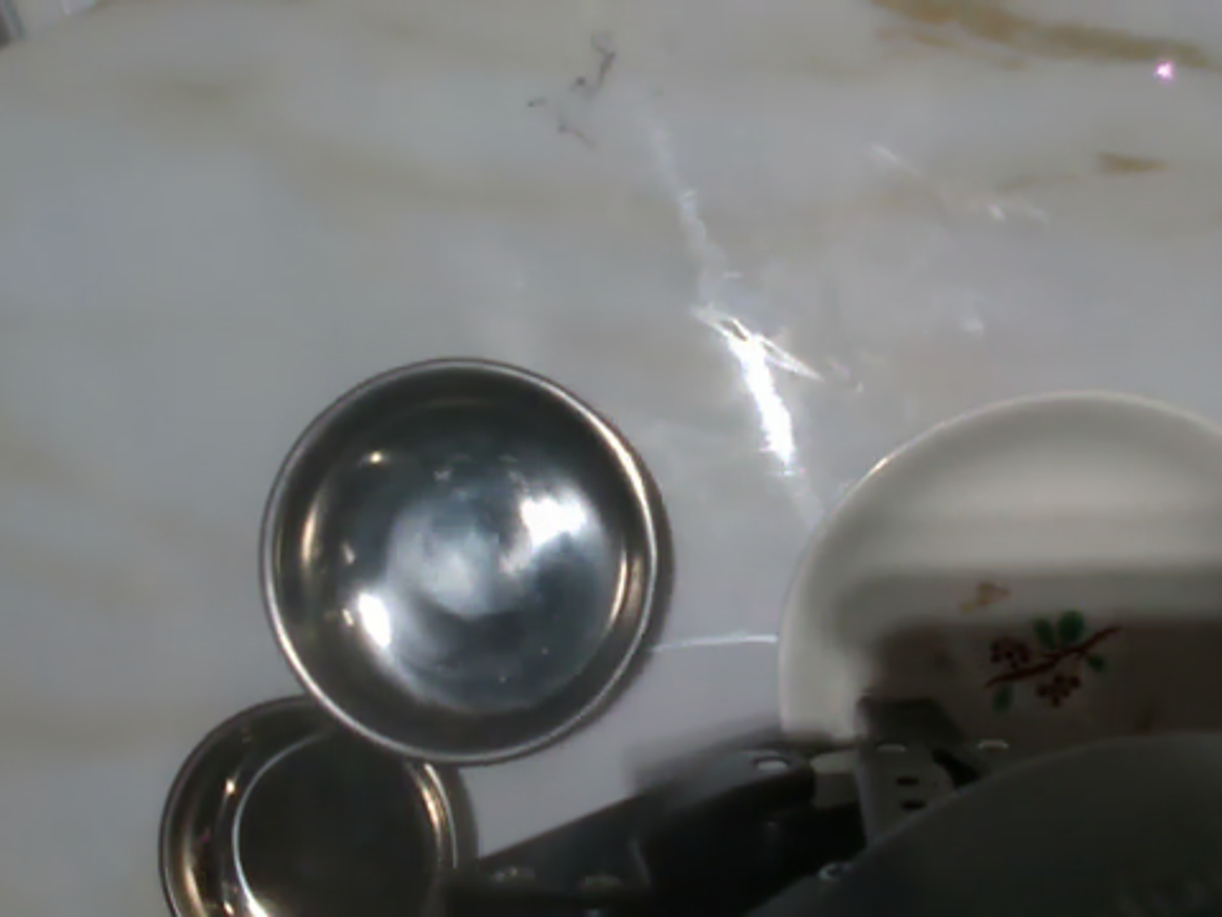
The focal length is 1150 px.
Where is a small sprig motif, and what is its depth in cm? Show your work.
Pixel: (1047, 663)
Edge pixels: (994, 689), (1117, 628)
Span in pixels = √((1117 − 994)² + (689 − 628)²) = 137 px
Real span ≈ 2.4 cm
Depth = focal length × real span / span in pixels = 1150 × 2.4 / 137 = 20.1 cm
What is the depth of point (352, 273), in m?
0.239
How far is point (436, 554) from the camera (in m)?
0.231
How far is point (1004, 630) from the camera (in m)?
0.209
